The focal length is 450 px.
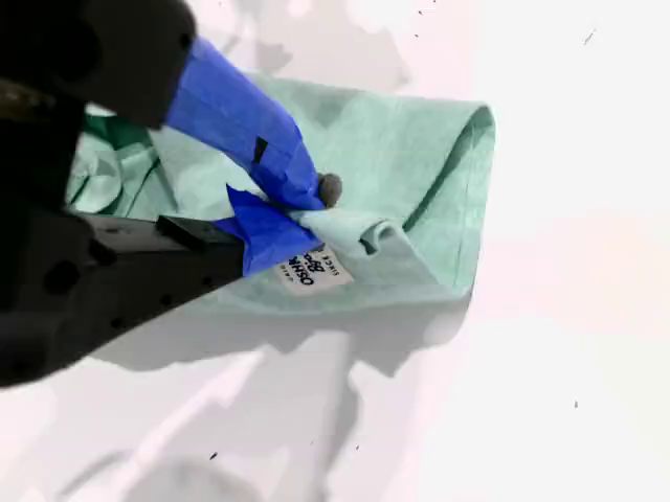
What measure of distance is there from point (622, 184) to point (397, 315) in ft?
0.257

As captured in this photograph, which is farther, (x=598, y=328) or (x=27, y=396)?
(x=27, y=396)

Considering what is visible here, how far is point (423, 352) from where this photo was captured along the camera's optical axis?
0.136 meters

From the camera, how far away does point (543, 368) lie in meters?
0.126

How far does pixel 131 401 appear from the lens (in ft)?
0.530

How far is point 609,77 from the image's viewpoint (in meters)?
0.144

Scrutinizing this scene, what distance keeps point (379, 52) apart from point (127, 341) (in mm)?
154

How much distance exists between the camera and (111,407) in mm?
163

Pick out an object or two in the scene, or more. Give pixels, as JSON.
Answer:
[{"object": "small white tag", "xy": [315, 270]}]

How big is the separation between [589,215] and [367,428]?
0.310ft

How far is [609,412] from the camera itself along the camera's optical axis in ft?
0.389

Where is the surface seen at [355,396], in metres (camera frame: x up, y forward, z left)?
(-0.052, 0.138, 0.001)

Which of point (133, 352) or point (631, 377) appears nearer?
point (631, 377)

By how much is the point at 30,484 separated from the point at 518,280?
0.611 ft

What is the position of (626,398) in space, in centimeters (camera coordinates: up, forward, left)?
(-4.4, 11.9, -6.9)

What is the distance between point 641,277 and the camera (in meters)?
0.125

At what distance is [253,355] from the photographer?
152mm
